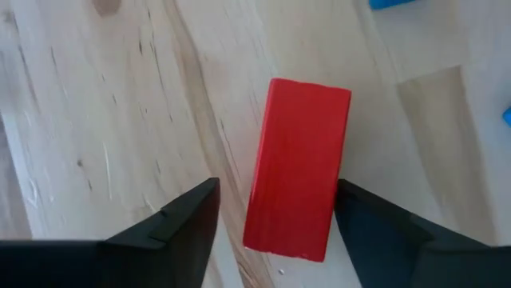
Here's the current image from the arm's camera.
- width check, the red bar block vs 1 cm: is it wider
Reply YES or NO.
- YES
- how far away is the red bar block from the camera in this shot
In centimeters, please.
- 9.1 cm
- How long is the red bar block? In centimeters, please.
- 6.0 cm
